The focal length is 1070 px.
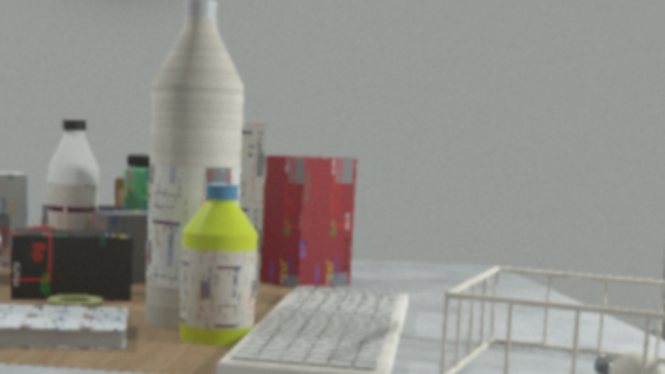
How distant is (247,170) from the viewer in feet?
3.89

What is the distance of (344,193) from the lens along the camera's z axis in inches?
53.55

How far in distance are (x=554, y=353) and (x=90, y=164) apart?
62.6 cm

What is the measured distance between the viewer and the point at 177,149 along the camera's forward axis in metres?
1.00

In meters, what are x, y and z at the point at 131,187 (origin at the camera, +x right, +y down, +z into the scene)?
(-0.260, 0.000, 1.376)

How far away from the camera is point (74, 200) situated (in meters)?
1.31

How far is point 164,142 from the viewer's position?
1.00 m

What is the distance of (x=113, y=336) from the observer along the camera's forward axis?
35.46 inches

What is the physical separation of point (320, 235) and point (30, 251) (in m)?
0.37

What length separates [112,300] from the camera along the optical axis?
1.15 meters

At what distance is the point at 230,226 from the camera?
94.4 cm

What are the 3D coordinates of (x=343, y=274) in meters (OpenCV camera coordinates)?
(0.013, 0.111, 1.369)

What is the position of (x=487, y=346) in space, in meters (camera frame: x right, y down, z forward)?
(0.145, 0.150, 1.013)

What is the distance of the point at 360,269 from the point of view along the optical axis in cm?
155.7
